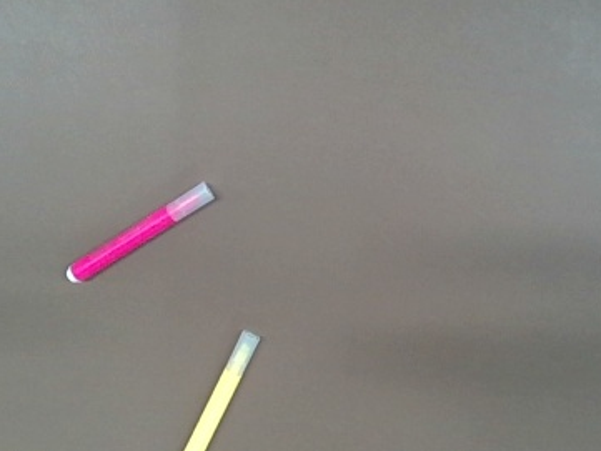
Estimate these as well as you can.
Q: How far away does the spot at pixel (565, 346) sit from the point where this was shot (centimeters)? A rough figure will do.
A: The spot at pixel (565, 346) sits about 54 cm away.
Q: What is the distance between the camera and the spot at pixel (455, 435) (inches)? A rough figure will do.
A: Maybe 22 in.
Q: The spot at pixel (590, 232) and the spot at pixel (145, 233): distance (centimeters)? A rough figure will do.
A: That's roughly 35 cm.
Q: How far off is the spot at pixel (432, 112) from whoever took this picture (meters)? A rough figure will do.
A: Around 0.50 m.
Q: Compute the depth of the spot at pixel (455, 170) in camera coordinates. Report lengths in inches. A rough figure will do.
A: Around 20 in.
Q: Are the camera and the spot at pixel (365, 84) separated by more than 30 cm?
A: Yes
